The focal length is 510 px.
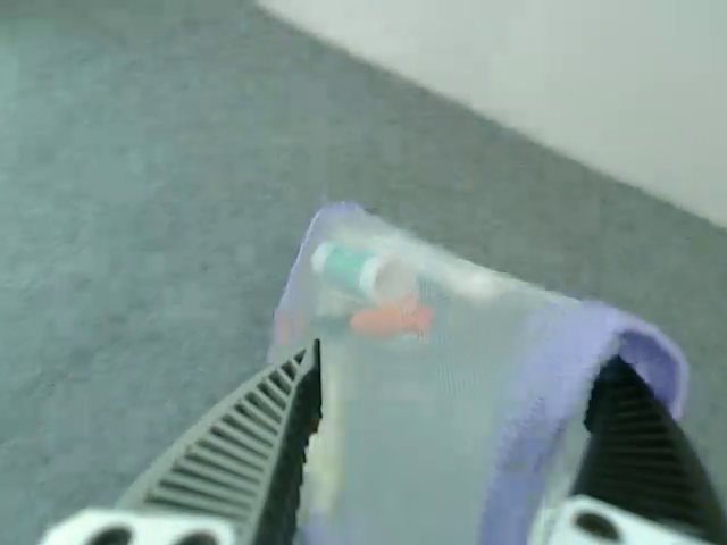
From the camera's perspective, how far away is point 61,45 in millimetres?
334

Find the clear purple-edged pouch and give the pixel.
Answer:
(453, 341)

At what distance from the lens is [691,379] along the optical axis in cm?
42.5

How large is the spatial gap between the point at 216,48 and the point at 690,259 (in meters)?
0.451

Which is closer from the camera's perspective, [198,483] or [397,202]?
[198,483]

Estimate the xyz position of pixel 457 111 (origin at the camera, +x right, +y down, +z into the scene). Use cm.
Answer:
(8.2, -13.8, 44.4)

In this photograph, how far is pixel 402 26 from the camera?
402mm

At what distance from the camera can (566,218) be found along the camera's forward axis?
17.46 inches

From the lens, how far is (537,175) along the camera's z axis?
450 mm

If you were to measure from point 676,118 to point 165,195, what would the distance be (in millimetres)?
398

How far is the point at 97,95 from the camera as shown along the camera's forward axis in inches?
13.02

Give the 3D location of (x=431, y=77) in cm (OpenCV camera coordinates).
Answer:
(5.9, -16.5, 43.7)

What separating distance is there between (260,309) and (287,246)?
48 mm

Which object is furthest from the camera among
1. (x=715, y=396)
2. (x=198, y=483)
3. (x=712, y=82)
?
(x=715, y=396)

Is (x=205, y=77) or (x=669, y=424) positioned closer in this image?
(x=669, y=424)

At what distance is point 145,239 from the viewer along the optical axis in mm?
310

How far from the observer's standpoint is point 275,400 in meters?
0.104

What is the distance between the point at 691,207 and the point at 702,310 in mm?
106
